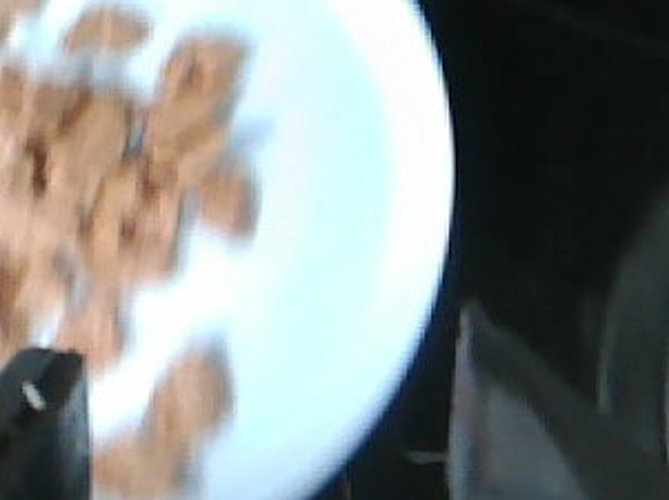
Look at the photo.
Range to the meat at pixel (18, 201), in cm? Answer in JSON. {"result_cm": 26.8}
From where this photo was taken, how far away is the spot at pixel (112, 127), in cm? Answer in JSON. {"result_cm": 26.7}
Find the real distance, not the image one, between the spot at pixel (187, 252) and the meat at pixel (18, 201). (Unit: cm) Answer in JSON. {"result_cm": 4.5}
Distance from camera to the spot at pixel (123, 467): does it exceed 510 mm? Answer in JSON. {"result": false}
